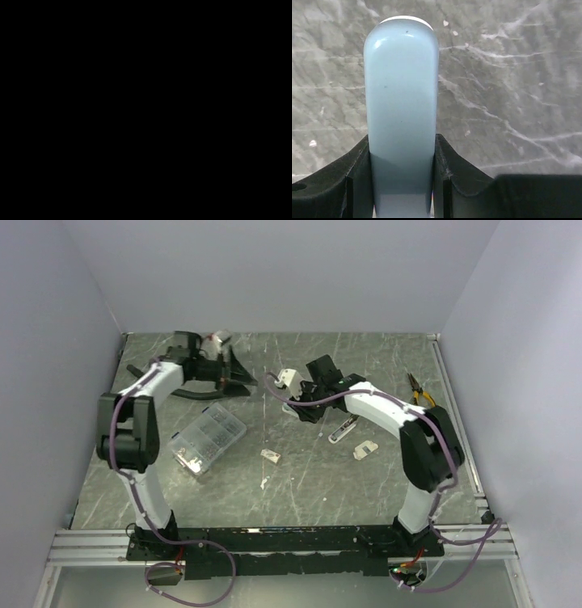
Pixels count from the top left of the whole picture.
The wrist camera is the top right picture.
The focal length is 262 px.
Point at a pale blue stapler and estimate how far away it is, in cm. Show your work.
Location: (401, 90)
Edges: (367, 126), (435, 126)
Size in pixels = 435 - 367 = 68 px
True size ~ 2.7 cm
Depth = focal length * true size / size in pixels = 262 * 2.7 / 68 = 10.4 cm
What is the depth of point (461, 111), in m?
0.222
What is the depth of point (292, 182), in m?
0.223
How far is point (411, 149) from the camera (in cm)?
11.0
